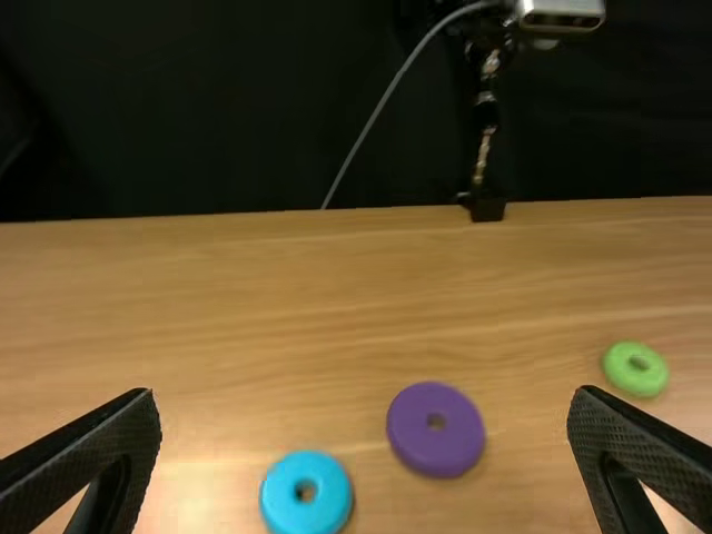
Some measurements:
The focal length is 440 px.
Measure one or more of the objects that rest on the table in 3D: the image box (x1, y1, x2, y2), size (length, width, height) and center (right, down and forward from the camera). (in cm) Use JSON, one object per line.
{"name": "purple ring", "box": [387, 383, 485, 477], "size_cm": [7.3, 7.1, 2.0], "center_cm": [6.1, 13.0, 34.1]}

